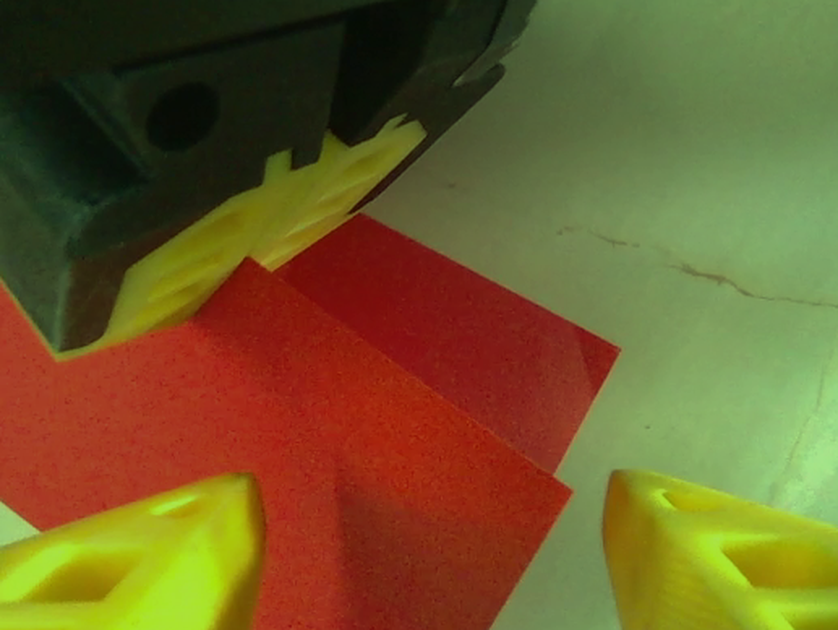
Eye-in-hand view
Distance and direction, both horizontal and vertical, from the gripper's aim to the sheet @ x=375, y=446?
0.9 centimeters left and 0.5 centimeters up

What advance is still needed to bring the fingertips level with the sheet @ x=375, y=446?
0.7 centimeters

